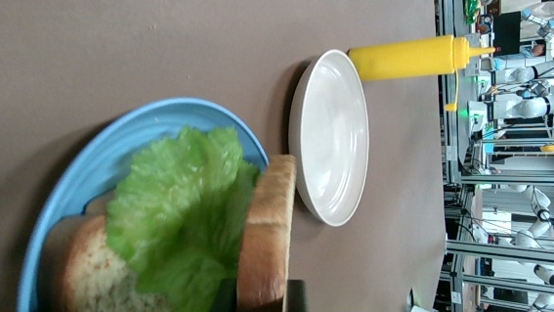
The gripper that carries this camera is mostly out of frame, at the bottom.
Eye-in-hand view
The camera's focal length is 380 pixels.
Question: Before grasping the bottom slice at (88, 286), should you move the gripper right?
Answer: no

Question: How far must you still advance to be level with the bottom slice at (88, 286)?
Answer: about 0.012 m

